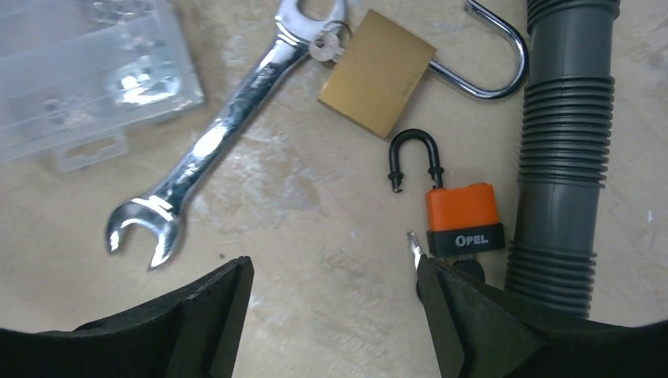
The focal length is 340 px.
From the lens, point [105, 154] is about 19.5 cm away.
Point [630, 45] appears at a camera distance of 23.3 cm.
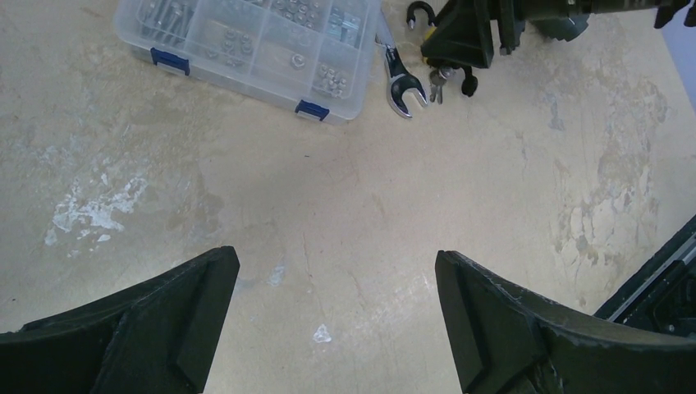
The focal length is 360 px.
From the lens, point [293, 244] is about 32.9 cm away.
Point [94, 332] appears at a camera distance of 7.0 cm.
